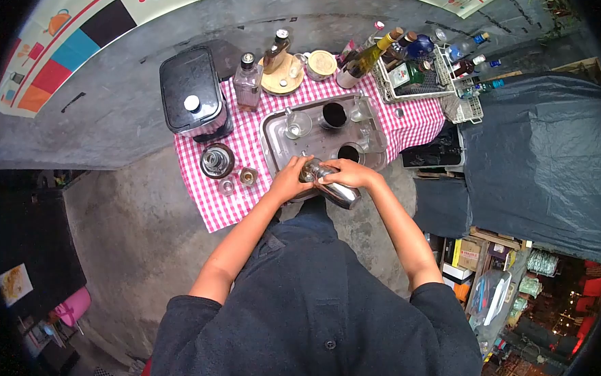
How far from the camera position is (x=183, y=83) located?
368 mm

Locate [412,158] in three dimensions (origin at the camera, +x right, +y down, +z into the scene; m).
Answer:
(0.814, -0.214, 1.368)

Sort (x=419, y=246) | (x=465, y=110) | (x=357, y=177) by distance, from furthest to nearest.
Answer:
(x=465, y=110), (x=357, y=177), (x=419, y=246)

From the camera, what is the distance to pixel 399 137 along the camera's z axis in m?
0.760

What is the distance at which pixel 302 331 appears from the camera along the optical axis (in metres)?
0.183

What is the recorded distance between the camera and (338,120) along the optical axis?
0.614m

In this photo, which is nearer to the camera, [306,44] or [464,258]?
[306,44]

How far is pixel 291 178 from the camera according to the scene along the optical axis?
53.4 centimetres

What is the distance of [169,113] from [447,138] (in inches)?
51.37

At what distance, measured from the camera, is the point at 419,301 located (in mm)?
254

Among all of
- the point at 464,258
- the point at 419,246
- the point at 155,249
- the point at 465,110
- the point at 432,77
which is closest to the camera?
the point at 419,246

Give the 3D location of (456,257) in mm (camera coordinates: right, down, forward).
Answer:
(1118, 509, 1142)

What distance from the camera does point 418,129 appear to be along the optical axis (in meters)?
0.753

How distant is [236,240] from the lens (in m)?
0.415

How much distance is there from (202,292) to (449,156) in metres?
1.377

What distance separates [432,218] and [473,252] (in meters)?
0.458

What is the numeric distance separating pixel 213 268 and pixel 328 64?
0.671 metres

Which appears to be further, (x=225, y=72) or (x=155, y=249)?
(x=155, y=249)

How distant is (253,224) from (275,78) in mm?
447

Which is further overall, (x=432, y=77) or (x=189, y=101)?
(x=432, y=77)

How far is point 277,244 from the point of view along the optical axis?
0.423m

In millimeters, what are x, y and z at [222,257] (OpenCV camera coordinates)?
(-155, 137, 377)

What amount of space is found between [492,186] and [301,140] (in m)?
1.147
